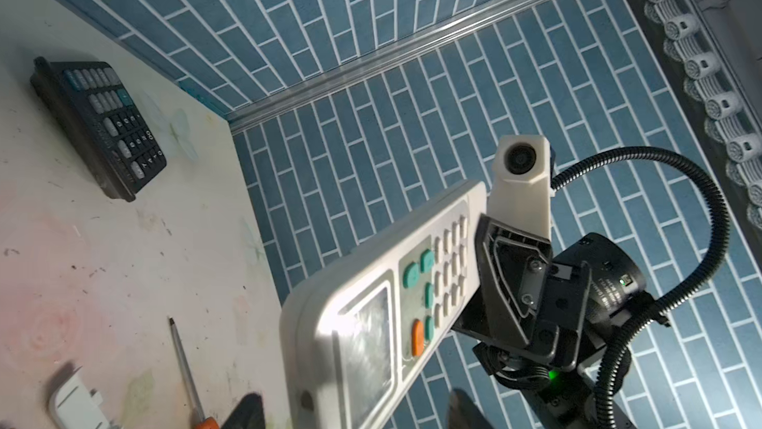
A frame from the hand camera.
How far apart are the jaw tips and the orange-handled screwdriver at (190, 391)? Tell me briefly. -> My estimate: 33.8cm.
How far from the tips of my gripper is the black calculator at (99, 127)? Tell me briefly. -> About 34.3cm from the black calculator at (99, 127).
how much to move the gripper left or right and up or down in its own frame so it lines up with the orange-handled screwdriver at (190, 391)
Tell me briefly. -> You'd move 16.3cm to the left and 23.4cm down.
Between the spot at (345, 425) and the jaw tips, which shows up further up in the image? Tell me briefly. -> In the image, the jaw tips appear further up.
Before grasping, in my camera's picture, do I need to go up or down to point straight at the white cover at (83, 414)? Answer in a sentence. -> It has to go down to point at the white cover at (83, 414).
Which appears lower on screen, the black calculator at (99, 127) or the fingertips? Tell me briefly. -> The fingertips are lower in the photo.
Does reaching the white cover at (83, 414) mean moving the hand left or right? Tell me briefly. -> Left for the white cover at (83, 414).
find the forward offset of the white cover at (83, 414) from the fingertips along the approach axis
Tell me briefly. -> About 10.0cm.
